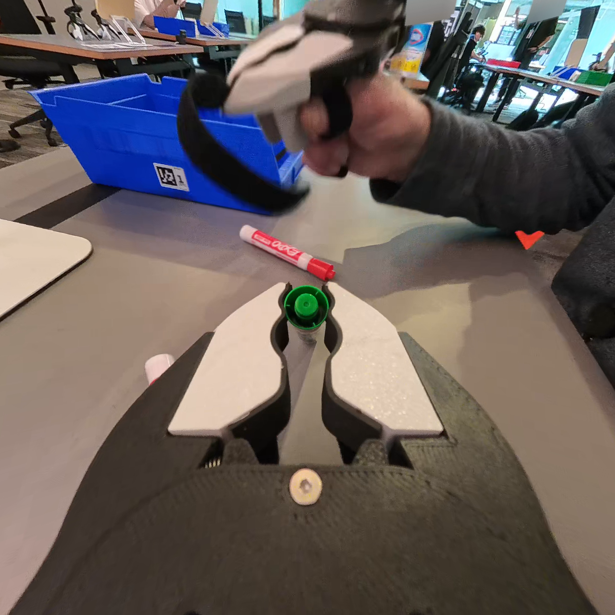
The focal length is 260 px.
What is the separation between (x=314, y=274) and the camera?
0.908 feet

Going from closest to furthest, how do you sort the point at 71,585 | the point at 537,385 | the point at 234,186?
the point at 71,585
the point at 234,186
the point at 537,385

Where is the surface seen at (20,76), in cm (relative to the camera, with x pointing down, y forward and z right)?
(-185.9, 207.9, -231.1)

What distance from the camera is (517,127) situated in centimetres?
368.7

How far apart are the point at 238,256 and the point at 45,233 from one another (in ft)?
0.681

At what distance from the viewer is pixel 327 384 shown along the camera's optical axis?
0.074 meters

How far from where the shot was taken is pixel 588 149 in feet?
0.912

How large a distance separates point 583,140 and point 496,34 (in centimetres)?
663.2

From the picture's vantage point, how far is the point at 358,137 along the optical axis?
0.729ft

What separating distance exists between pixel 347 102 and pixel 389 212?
232 mm

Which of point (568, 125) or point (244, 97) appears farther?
point (568, 125)

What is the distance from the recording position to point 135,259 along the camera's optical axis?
0.270 m

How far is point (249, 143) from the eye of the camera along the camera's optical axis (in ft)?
0.921

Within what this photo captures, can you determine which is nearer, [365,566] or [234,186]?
[365,566]

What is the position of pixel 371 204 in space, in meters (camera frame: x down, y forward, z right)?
(-0.162, 0.405, 0.100)

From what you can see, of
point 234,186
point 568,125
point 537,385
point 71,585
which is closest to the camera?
point 71,585

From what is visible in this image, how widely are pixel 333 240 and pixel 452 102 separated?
604.0cm

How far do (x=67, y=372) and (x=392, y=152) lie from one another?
31.7 centimetres

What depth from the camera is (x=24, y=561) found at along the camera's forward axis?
0.395 ft

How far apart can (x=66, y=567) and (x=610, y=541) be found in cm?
25.0

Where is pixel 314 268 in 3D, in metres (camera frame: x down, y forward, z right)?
(-0.040, 0.262, 0.007)

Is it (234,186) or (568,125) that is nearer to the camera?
(234,186)

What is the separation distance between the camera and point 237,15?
4.129 metres
